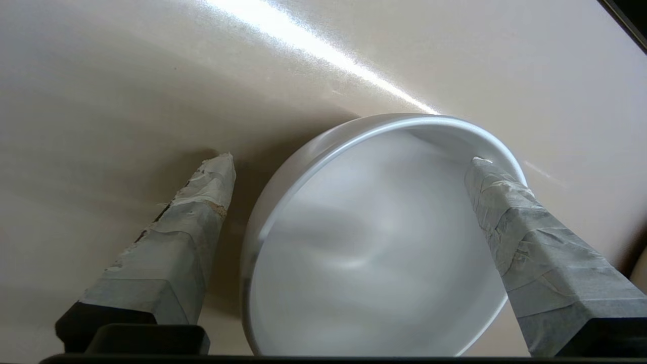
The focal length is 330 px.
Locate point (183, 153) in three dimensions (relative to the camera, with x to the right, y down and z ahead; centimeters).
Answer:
(-5.4, -1.3, 12.7)

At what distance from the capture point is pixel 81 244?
0.12m

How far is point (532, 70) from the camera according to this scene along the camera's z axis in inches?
6.31

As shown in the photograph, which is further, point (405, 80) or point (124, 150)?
point (405, 80)

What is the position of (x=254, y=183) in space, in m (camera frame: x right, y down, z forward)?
(-0.030, -0.001, 0.142)

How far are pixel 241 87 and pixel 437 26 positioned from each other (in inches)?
3.38

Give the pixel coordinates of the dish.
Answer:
(374, 253)

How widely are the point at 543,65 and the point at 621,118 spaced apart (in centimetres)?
8.3

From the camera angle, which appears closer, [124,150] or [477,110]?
[124,150]

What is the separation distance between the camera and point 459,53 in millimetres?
143

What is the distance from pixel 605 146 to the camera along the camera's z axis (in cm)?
20.3

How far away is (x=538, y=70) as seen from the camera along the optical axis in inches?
6.37

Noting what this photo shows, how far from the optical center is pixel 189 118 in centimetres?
12.2

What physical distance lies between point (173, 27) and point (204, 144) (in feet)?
0.14

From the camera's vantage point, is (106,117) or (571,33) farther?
(571,33)

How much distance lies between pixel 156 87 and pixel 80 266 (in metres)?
0.07

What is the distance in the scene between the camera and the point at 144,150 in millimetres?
121

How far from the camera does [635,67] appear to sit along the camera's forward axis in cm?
18.4
